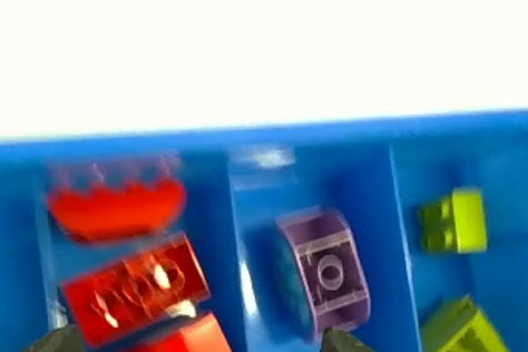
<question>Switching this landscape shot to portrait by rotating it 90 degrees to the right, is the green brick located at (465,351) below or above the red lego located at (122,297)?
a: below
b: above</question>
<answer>a</answer>
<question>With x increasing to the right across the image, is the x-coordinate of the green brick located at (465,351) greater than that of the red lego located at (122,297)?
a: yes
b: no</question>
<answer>a</answer>
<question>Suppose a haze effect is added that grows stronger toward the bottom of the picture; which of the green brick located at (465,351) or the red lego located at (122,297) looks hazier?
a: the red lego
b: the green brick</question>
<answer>b</answer>
